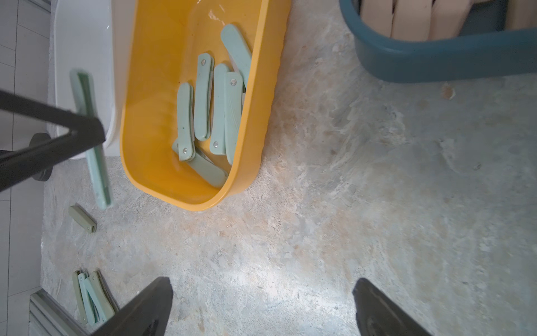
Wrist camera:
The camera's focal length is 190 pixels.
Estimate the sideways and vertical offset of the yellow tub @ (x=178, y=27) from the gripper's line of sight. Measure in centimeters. Jog 10.8 centimeters to the left and 14.0 centimeters up.
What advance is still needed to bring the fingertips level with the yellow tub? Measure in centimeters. 23.1 centimeters from the fingertips.
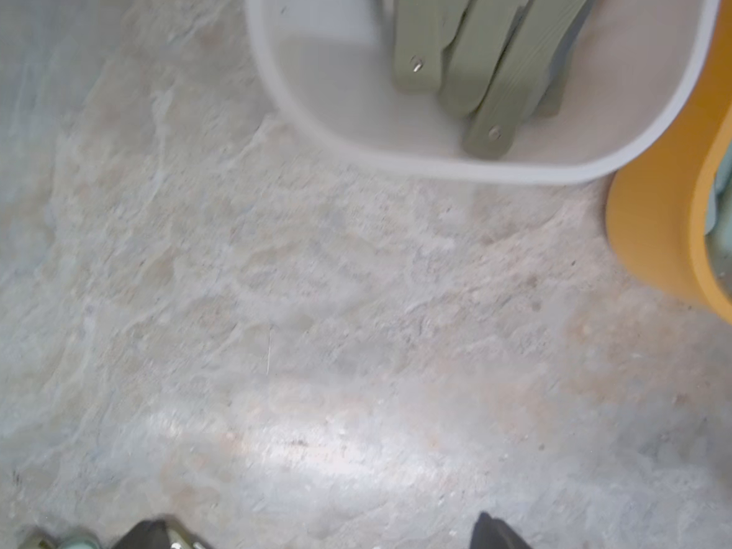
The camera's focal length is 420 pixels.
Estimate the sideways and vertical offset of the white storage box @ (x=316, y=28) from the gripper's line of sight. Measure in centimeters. Jog 0.4 centimeters to the left and 10.4 centimeters up.
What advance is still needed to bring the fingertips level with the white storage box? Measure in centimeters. 16.2 centimeters from the fingertips.
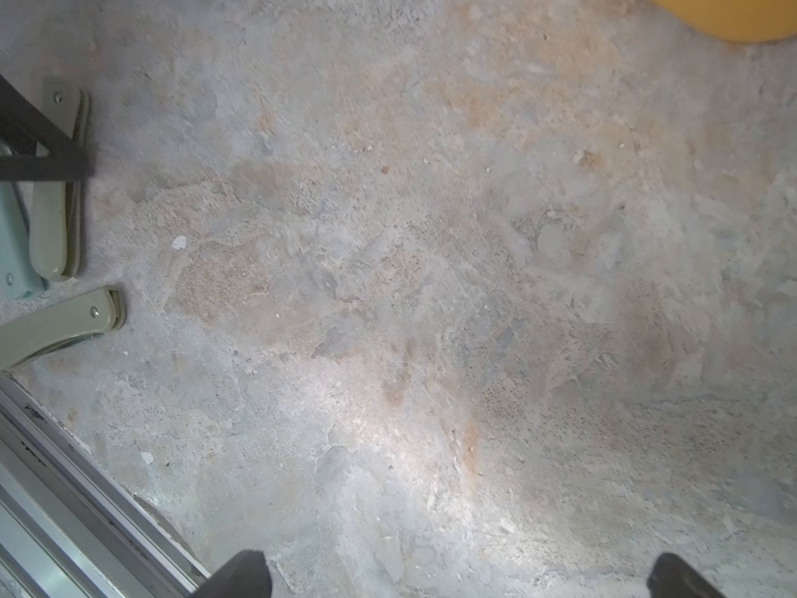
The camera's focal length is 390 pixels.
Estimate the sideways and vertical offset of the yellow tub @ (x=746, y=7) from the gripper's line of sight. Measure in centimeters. Jog 9.0 centimeters to the right and 12.0 centimeters up.
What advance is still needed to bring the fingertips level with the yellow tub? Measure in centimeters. 9.2 centimeters from the fingertips.
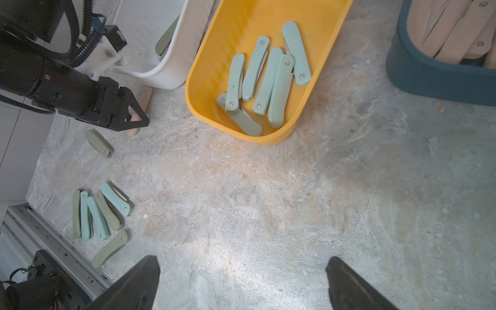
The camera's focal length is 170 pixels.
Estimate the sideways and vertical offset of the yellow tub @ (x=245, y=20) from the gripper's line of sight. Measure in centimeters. Jog 0.5 centimeters to the right and 15.8 centimeters up.
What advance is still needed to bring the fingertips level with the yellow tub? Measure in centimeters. 29.4 centimeters from the fingertips.
